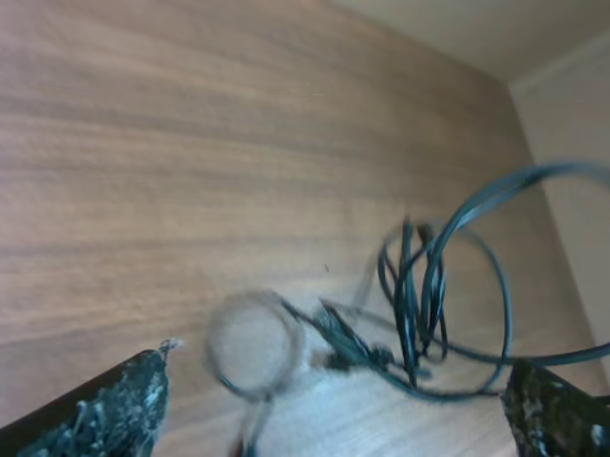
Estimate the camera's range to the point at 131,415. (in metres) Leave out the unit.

0.085

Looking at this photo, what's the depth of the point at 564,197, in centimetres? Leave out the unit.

79.0

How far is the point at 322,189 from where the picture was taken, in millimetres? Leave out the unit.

446

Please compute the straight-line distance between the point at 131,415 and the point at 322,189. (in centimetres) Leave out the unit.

37.4

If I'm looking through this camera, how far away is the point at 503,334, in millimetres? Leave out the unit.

566

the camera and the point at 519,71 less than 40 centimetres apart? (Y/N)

N

